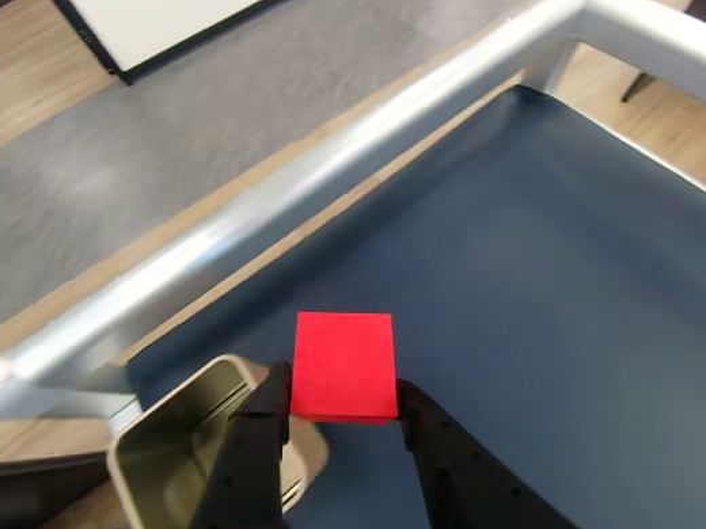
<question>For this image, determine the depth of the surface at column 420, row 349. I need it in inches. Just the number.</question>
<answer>8.8</answer>
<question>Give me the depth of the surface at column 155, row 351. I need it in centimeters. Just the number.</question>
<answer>22.7</answer>
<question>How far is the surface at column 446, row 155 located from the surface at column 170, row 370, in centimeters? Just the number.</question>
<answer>25.9</answer>
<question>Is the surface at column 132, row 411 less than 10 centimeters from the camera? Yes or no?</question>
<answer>no</answer>
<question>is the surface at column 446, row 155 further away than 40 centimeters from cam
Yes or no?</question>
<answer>no</answer>
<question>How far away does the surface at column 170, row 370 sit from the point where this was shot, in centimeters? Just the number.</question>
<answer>22.3</answer>
